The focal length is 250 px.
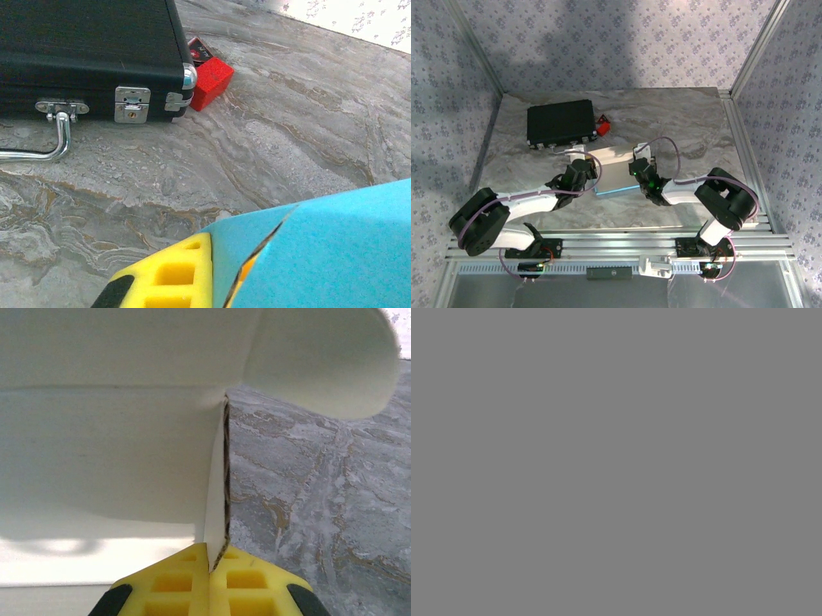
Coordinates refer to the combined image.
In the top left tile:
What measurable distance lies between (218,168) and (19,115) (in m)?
0.167

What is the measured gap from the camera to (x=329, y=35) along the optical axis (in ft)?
1.673

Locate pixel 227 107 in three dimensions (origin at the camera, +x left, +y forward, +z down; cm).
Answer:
(-2.1, 29.1, -5.4)

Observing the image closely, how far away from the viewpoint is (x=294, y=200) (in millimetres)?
244

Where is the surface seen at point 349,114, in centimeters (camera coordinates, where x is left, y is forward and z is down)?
(-20.4, 36.4, -5.9)

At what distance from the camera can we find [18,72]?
0.537ft

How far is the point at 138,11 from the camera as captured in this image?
0.749ft

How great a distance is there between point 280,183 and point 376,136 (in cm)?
20.2

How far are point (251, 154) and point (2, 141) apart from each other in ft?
0.702

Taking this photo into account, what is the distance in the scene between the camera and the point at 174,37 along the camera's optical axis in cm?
22.2

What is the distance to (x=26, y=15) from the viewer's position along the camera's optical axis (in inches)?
7.18

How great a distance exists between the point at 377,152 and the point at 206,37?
0.929 feet

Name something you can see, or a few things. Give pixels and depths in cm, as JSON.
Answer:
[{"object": "small red block", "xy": [211, 83], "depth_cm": 25.9}]

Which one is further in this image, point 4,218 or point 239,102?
point 239,102

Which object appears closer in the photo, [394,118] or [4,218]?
[4,218]

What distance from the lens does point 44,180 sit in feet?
0.605

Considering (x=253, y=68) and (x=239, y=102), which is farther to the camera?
(x=253, y=68)

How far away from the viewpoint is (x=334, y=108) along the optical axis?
0.360 metres
